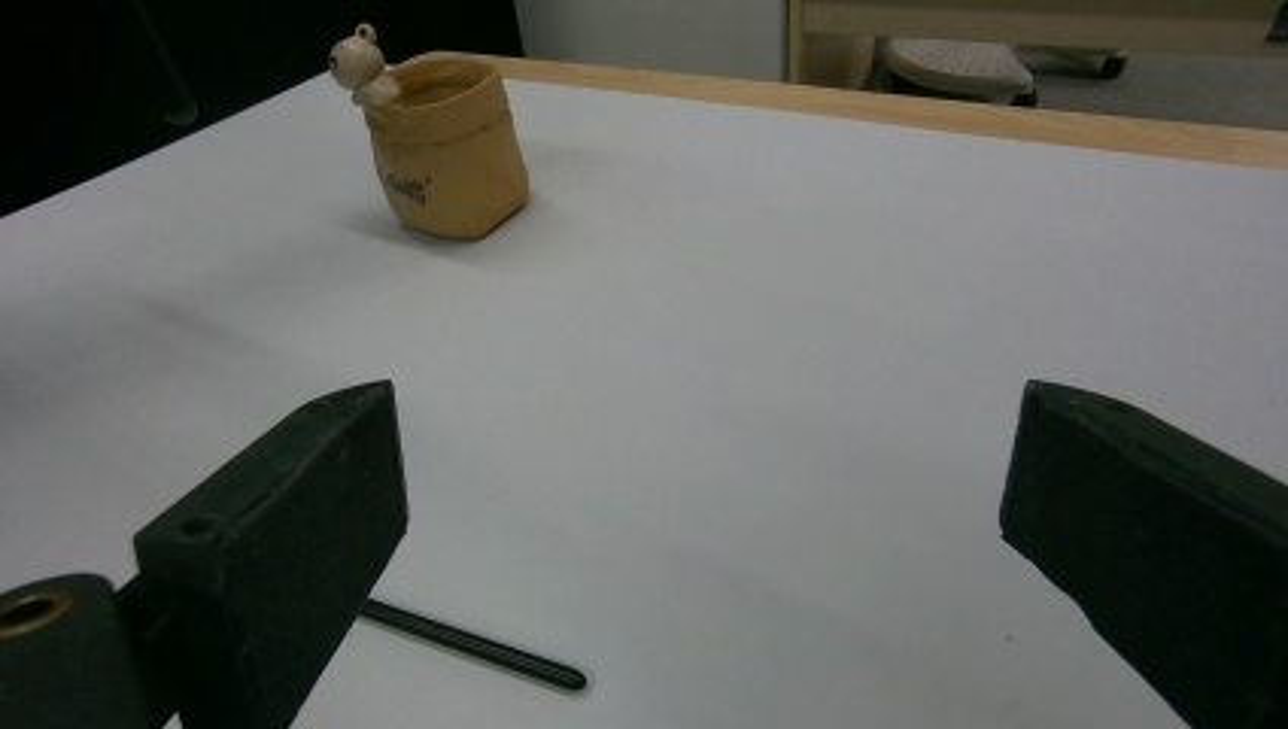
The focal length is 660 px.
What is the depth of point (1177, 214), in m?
0.309
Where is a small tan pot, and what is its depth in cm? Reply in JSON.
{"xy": [445, 144], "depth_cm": 33.0}
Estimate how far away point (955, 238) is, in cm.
31.6
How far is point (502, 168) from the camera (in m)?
0.356
